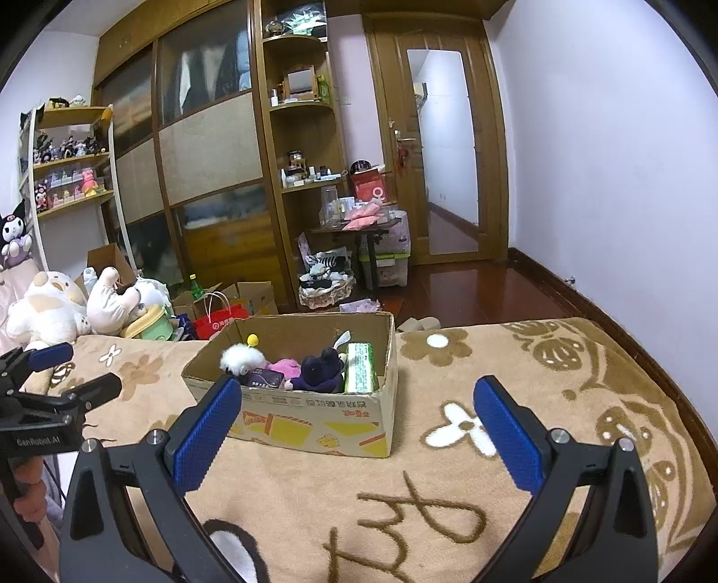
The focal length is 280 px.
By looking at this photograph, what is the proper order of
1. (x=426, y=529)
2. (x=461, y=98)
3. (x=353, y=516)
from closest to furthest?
1. (x=426, y=529)
2. (x=353, y=516)
3. (x=461, y=98)

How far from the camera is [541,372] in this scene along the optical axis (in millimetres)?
325

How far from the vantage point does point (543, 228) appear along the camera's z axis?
1.454 m

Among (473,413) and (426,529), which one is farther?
(473,413)

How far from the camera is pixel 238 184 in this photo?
4.054 feet

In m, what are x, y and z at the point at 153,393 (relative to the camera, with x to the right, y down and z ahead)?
(-0.390, 0.182, 0.399)

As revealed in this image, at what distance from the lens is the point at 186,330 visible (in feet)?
3.370

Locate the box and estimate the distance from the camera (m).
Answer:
(314,417), 0.254 m

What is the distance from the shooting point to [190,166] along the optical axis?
3.885ft

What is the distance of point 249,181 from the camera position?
1233mm

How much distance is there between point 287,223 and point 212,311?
0.578 metres

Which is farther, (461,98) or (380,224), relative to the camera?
(461,98)

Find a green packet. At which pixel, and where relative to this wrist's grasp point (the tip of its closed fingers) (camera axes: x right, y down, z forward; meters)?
[359, 372], offset (0.001, 0.037, 0.137)

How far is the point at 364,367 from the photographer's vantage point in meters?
0.271

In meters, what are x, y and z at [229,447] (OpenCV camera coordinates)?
(-0.168, 0.197, 0.298)

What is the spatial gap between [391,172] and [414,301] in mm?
889

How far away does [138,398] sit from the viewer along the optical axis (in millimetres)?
385

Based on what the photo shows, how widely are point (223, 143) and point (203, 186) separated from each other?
25.9 centimetres

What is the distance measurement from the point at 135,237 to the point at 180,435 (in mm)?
2062
